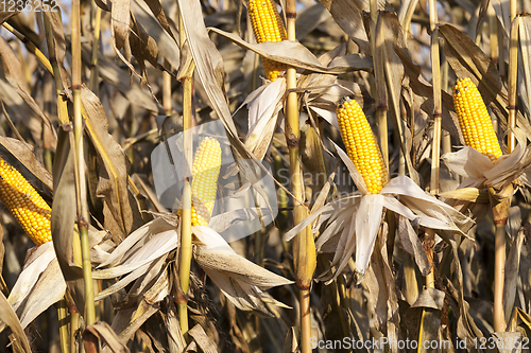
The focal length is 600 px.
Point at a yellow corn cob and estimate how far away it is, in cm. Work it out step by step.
Position in the image: (361, 144)
Edges: (343, 98), (379, 191)
Apparent size = sqrt((379 - 343)^2 + (191 - 98)^2) = 100 px
Physical size: about 18.5 cm
Depth = focal length * physical size / apparent size = 600 * 18.5 / 100 = 111.0 cm
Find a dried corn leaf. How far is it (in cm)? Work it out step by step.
Position in the image: (66, 216)
Edges: (60, 129), (79, 305)
Apparent size = sqrt((79 - 60)^2 + (305 - 129)^2) = 177 px
Physical size: about 27.1 cm
Depth = focal length * physical size / apparent size = 600 * 27.1 / 177 = 91.9 cm
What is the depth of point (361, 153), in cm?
110.5
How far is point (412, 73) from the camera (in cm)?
123.6
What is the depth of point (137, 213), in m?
1.20
